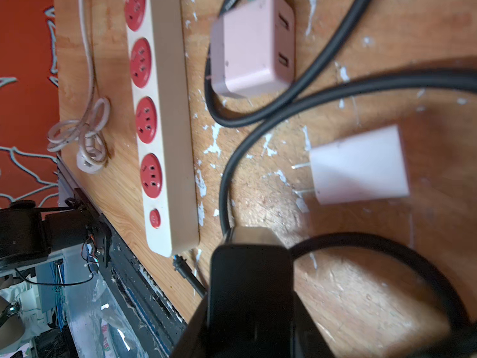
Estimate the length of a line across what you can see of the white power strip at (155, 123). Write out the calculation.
Physical size ≈ 4.7 cm
Edges: (136, 125), (189, 120)
Size in the image = sqrt((189 - 136)^2 + (125 - 120)^2) = 53 px
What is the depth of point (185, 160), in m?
0.191
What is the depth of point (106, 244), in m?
0.362
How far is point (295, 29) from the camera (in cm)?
12.4
